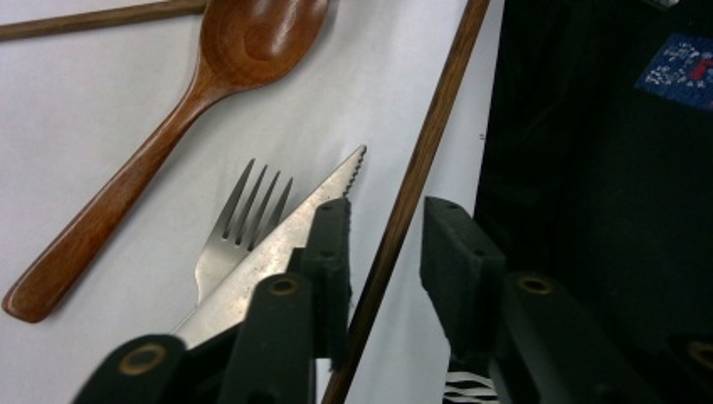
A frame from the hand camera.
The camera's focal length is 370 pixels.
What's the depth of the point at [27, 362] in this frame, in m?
I'd say 0.139 m.
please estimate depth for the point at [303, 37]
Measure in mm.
It's about 152 mm away.
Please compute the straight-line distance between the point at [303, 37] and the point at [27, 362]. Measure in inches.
Somewhere around 6.6 in.
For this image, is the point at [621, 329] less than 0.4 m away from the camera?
Yes
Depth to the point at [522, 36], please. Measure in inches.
Somewhere near 9.1 in.
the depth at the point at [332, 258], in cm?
7.5 cm, roughly.
